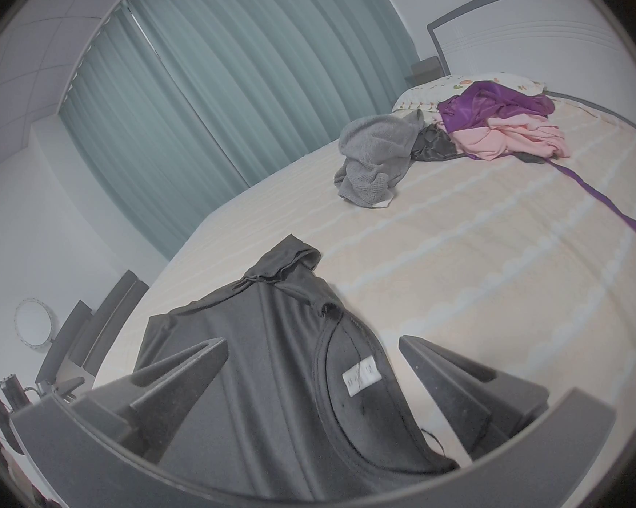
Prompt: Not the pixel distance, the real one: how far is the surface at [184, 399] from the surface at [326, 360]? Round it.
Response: 13cm

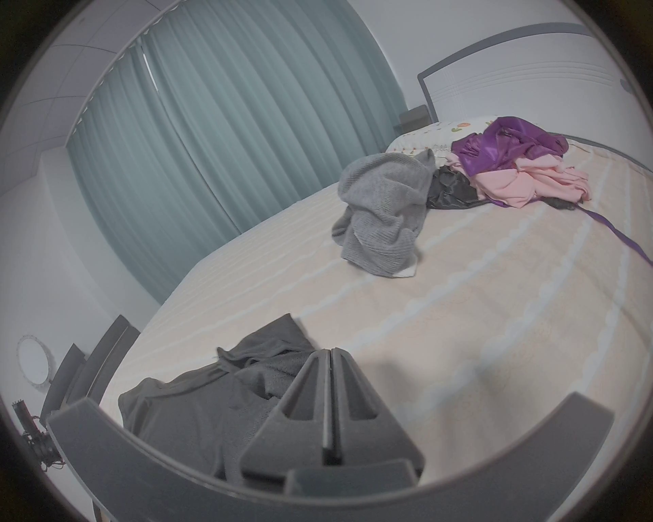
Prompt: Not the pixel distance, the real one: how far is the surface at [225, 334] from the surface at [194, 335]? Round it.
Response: 13cm

